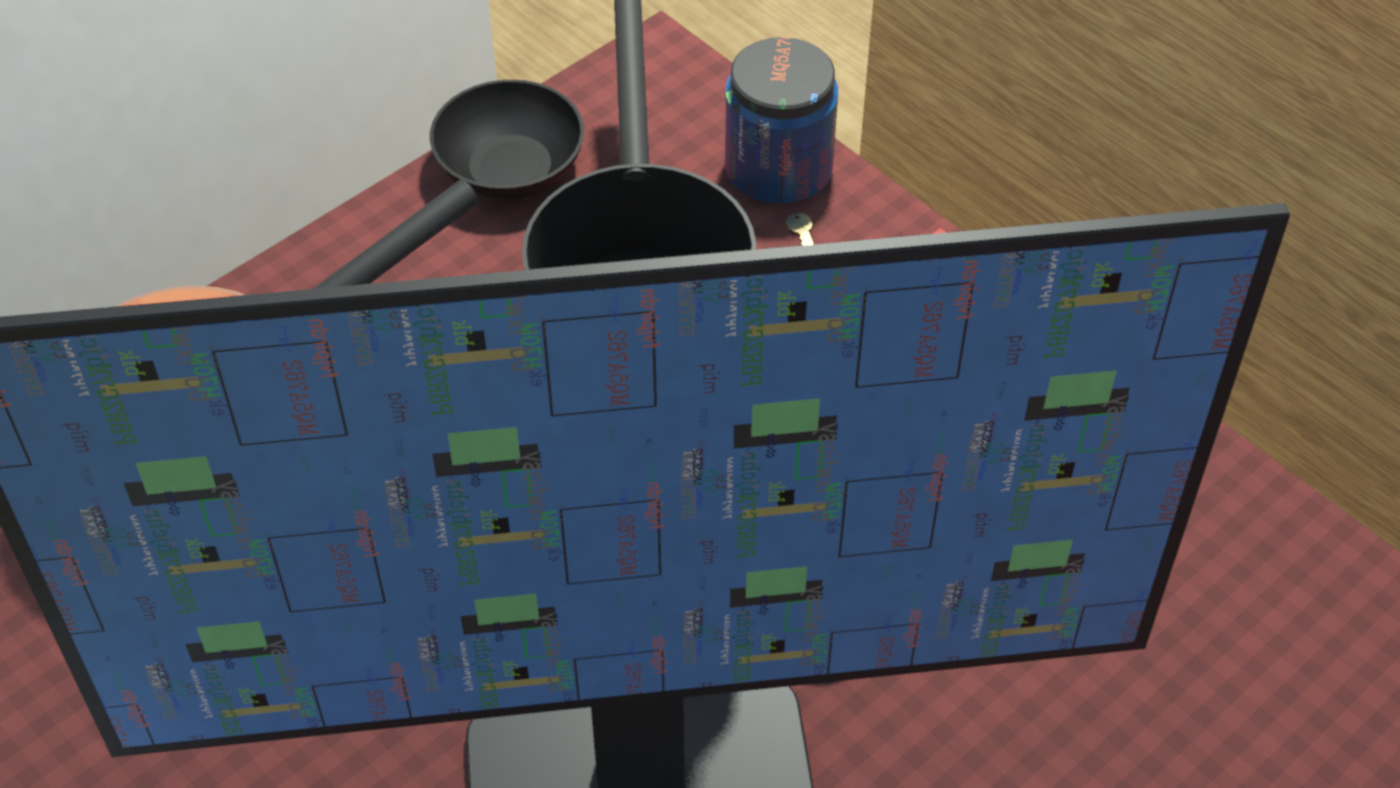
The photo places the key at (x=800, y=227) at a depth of 1.60 m.
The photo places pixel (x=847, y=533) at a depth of 1.06 m.
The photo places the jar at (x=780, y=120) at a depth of 1.55 m.
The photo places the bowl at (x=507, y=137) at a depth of 1.66 m.
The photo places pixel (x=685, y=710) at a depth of 1.32 m.
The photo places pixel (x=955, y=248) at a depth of 0.89 m.
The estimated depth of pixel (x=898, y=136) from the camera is 2.12 m.
